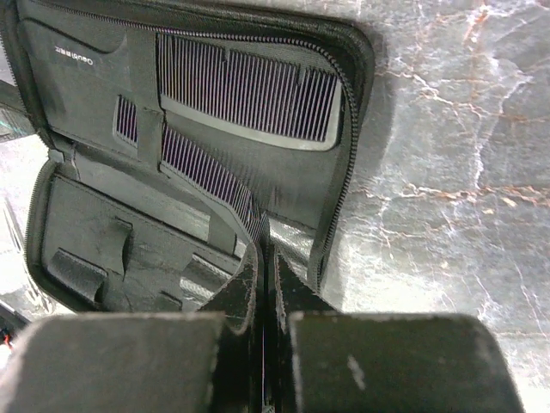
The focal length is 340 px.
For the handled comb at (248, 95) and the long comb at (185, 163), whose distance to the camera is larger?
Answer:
long comb
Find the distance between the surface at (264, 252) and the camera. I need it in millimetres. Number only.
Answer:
136
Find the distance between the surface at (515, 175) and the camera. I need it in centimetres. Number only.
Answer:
11.6
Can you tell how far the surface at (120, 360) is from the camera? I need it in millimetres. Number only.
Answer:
31
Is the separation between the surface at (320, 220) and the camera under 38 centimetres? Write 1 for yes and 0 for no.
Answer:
1
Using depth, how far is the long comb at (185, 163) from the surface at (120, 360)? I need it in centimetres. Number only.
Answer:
15.5
